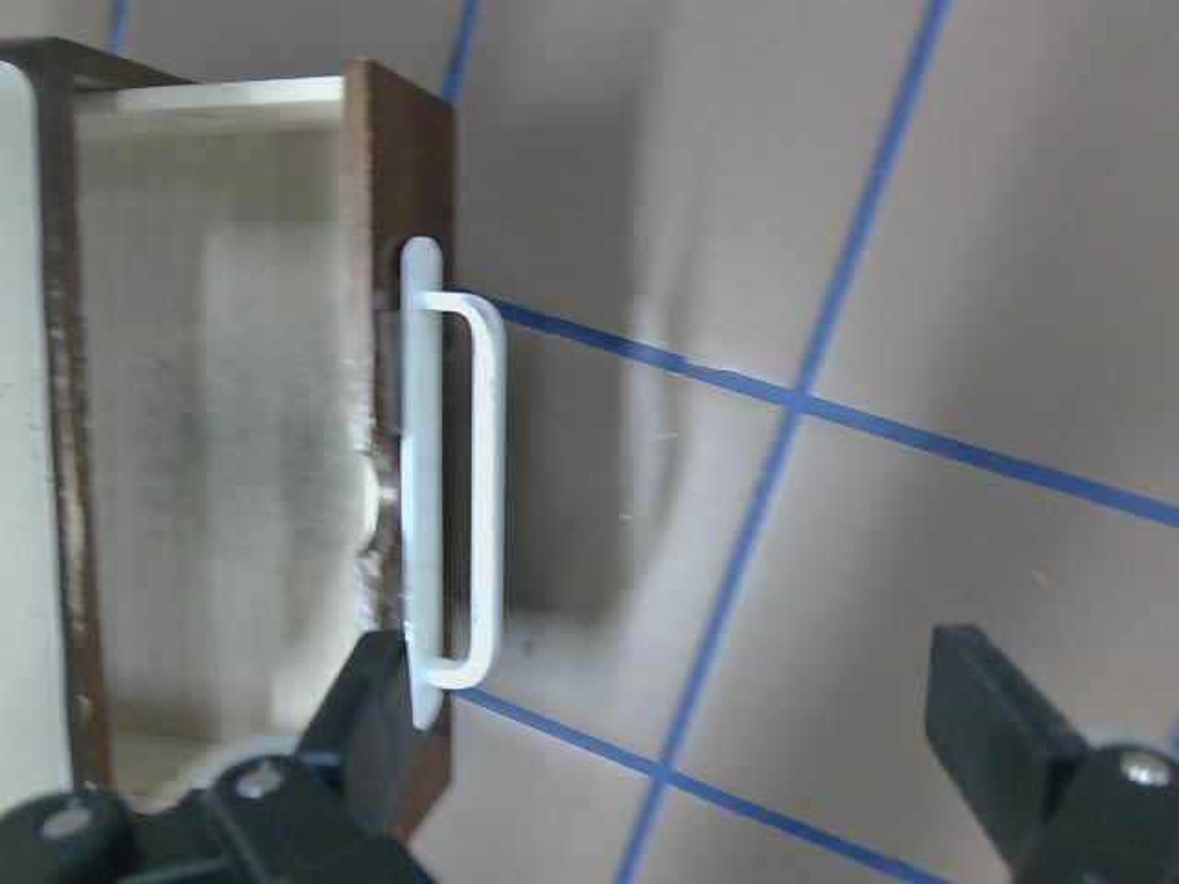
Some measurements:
> Actual length of the handle at (x=435, y=673), please.
approximately 16.4 cm
> Could you tell me the width of the handle at (x=435, y=673)?
approximately 3.9 cm
> Depth to the handle at (x=435, y=673), please.
approximately 36.4 cm
